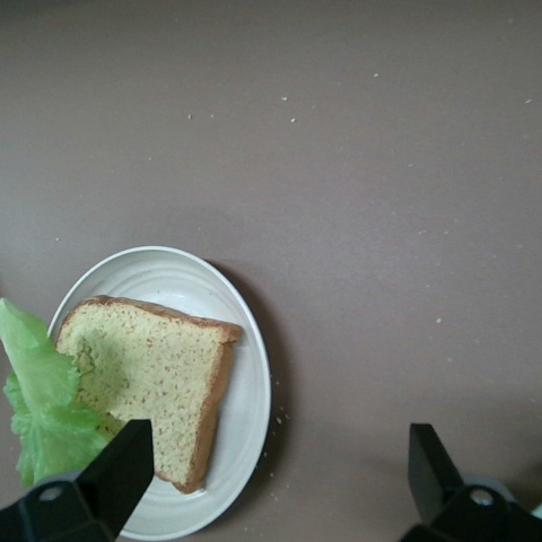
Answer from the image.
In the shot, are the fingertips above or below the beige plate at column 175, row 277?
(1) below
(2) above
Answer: 1
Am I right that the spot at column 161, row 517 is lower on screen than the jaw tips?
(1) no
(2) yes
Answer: 2
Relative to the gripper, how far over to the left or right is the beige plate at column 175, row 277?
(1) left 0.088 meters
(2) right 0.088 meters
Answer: 1
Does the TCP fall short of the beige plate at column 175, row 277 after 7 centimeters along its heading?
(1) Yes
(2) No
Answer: 1
